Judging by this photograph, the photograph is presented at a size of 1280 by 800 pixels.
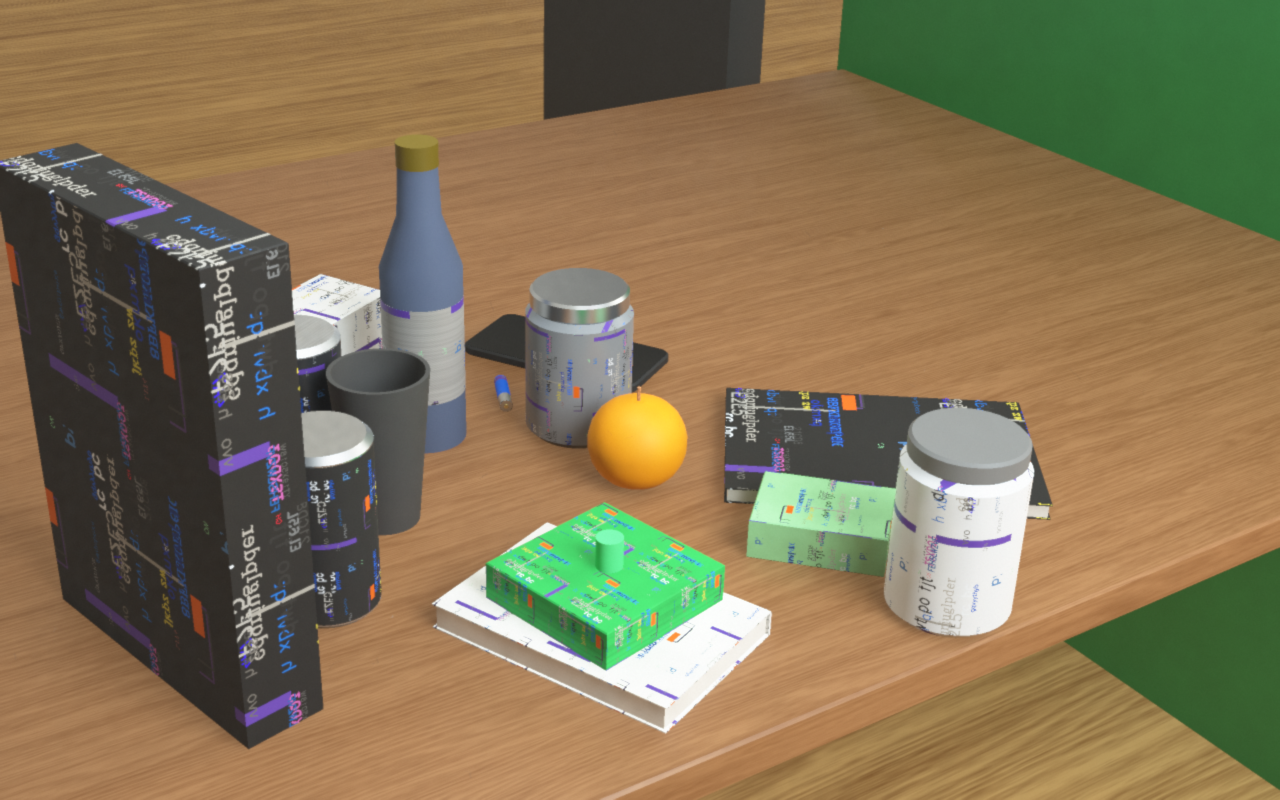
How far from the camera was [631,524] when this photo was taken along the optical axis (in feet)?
3.422

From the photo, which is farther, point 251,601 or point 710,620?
point 710,620

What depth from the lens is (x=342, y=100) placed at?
392.8 centimetres

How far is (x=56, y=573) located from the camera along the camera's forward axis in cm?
105.5

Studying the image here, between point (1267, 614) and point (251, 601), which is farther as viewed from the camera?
point (1267, 614)

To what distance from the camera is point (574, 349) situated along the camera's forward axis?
1.177m

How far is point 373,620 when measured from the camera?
1019mm

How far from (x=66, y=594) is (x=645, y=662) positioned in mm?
370

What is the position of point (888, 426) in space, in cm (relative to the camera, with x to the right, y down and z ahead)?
(18.9, 2.0, 124.2)

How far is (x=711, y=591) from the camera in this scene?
3.294 feet

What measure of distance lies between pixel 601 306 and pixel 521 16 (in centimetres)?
367.1

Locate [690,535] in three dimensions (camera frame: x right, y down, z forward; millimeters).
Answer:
(35, 93, 1118)

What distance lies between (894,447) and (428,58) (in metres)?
3.281

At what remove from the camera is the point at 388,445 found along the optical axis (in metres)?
1.068

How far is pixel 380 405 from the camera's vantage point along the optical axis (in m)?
1.050

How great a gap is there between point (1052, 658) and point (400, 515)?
1157 millimetres

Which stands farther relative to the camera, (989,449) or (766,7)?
(766,7)
